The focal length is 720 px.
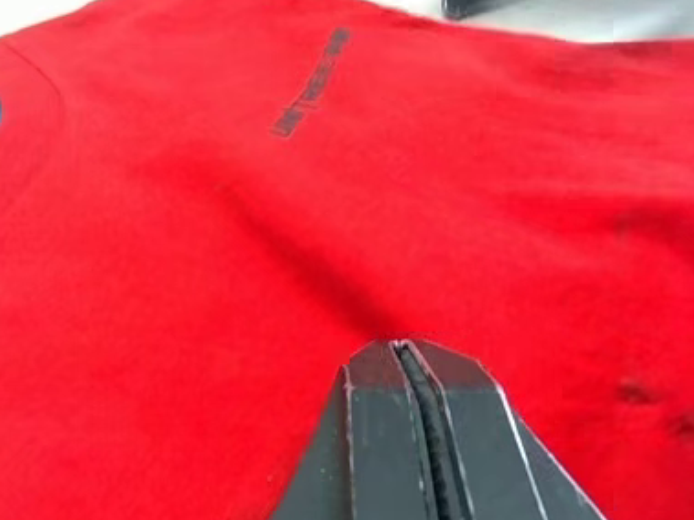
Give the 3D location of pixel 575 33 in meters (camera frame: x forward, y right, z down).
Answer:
(0.265, 0.082, -0.081)

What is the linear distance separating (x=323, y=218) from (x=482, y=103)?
0.070 meters

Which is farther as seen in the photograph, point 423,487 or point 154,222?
point 154,222

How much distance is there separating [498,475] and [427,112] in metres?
0.129

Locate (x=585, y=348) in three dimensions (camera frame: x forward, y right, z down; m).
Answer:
(0.111, 0.036, 0.014)

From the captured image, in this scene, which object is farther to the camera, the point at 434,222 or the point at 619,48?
the point at 619,48

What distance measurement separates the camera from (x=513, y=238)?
13.3 centimetres

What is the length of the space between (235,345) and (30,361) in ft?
0.105

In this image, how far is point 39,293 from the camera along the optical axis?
124 millimetres

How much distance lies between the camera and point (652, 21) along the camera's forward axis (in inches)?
10.73

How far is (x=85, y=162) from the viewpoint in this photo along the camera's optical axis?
0.162 meters

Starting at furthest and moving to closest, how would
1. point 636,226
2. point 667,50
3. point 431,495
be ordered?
point 667,50, point 636,226, point 431,495

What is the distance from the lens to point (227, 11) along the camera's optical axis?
24.1cm

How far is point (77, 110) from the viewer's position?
0.599ft

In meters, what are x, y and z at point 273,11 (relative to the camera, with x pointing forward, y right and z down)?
(0.242, -0.024, -0.082)

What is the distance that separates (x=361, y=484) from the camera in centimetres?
6.2

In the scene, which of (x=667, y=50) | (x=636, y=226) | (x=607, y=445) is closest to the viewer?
(x=607, y=445)

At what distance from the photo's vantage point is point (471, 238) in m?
0.133

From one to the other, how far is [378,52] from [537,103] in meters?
0.054

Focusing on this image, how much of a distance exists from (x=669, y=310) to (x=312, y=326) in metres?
0.057

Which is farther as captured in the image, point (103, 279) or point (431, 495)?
point (103, 279)

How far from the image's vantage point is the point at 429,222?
13.7 cm

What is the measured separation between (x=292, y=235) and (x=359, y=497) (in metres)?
0.077
